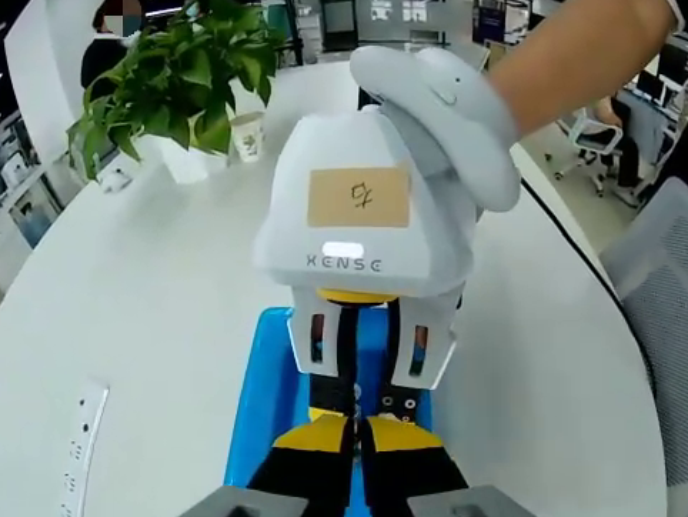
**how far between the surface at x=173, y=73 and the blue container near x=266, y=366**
14.7 inches

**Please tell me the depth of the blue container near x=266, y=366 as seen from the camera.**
8.1 inches

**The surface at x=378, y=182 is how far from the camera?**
2.9 inches

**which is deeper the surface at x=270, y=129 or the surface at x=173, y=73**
the surface at x=270, y=129

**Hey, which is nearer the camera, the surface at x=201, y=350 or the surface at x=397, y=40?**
the surface at x=201, y=350

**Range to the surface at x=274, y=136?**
23.7 inches

